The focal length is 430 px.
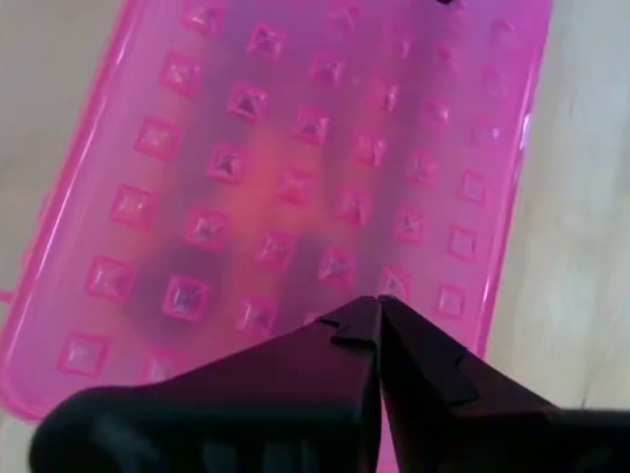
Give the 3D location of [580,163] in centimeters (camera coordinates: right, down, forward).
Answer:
(14.0, -3.8, 21.9)

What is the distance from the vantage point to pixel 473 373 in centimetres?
6.6

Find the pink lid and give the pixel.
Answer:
[332,268]

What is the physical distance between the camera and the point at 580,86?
22.4cm

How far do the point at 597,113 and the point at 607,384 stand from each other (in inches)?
5.62

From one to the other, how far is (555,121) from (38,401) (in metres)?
0.253

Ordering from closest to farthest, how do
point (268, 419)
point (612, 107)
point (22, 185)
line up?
1. point (268, 419)
2. point (22, 185)
3. point (612, 107)

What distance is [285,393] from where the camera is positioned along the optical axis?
0.048m

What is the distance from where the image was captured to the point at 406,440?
7.8 centimetres

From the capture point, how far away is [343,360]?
0.214 feet

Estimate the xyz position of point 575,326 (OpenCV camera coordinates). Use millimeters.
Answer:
(131, 45, 209)

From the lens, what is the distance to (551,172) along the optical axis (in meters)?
0.213

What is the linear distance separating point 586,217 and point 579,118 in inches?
2.07

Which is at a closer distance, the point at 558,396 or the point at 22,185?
the point at 22,185

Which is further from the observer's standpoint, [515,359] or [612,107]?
[612,107]

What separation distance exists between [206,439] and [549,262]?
21.4 cm

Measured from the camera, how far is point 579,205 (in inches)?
8.53

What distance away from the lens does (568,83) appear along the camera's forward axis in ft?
0.727
